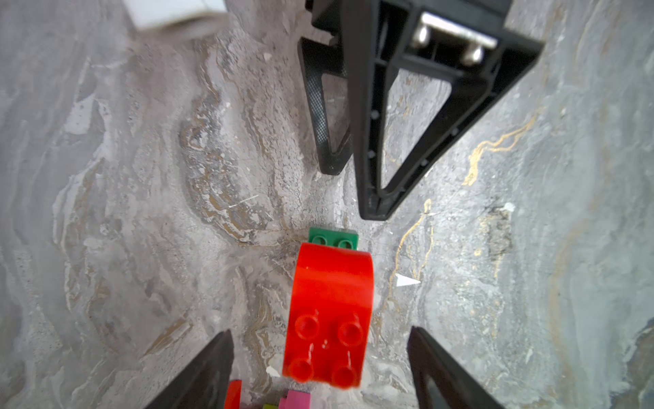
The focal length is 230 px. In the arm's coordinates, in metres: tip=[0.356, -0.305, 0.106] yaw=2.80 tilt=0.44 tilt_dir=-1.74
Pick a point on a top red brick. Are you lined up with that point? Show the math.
Top red brick: pixel (332, 283)
Spot straight below the gripper: (321, 339)
Offset right in the picture: about 0.005 m
Offset up in the picture: about 0.023 m
Picture right, in the arm's axes = (cos(yaw), sin(yaw)) = (cos(2.80), sin(2.80)) = (-0.942, 0.335)
Picture up, in the arm's axes = (-sin(yaw), cos(yaw)) = (-0.335, -0.942)
Move = offset right * picture right + offset up * picture up = 0.005 * (-0.942, 0.335) + 0.023 * (-0.335, -0.942) = (-0.012, -0.020) m
Goal = tip + move = (0.356, -0.305) + (-0.012, -0.020) = (0.344, -0.325) m
Distance to move = sqrt((-0.012)^2 + (-0.020)^2) = 0.023 m
Lined up (within 0.02 m)? 0.023 >= 0.02, so no
